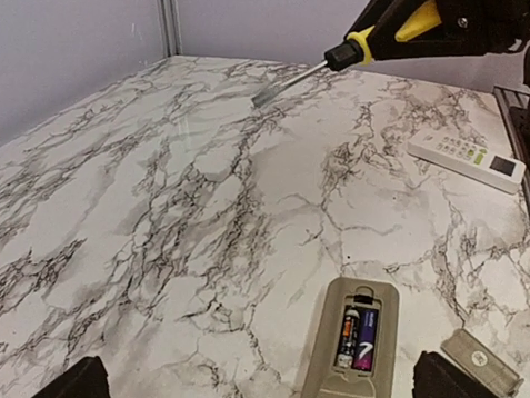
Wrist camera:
Which object is more distant from the gripper's fingertips, the dark battery seen at x=350, y=325 or the remote seen at x=456, y=155? the remote
Is the purple-blue battery seen at x=365, y=352 positioned left of the gripper? Answer yes or no. no
From the remote seen at x=456, y=155, which vertical direction in the image leads to the purple-blue battery seen at x=365, y=352? Say up or down. down
Is the purple-blue battery seen at x=365, y=352 at a larger or smaller distance from the camera than the remote seen at x=456, y=155? Say farther or closer. closer
